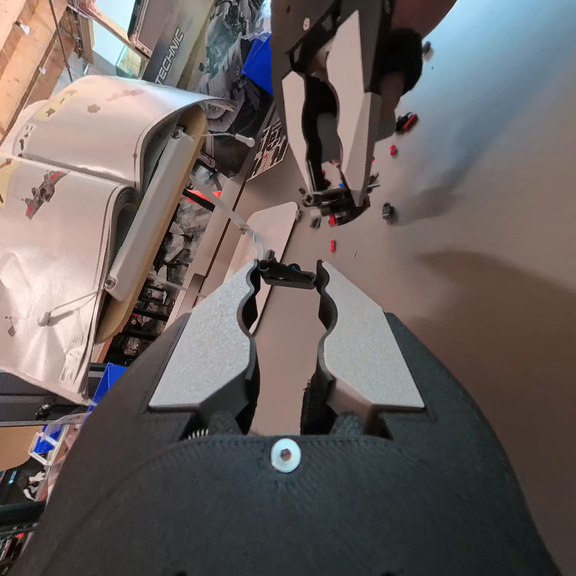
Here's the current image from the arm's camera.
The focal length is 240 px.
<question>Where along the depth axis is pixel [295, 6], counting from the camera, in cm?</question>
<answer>15.6 centimeters from the camera.</answer>
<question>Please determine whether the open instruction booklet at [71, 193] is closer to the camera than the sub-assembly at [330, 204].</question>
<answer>No</answer>
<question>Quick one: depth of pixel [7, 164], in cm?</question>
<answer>I'd say 26.9 centimeters.</answer>
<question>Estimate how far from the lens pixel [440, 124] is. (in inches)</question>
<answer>Approximately 9.0 inches.</answer>
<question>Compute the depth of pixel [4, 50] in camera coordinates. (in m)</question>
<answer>Estimated at 4.111 meters.</answer>
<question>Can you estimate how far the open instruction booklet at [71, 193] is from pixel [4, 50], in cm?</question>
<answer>~717.6 centimeters</answer>
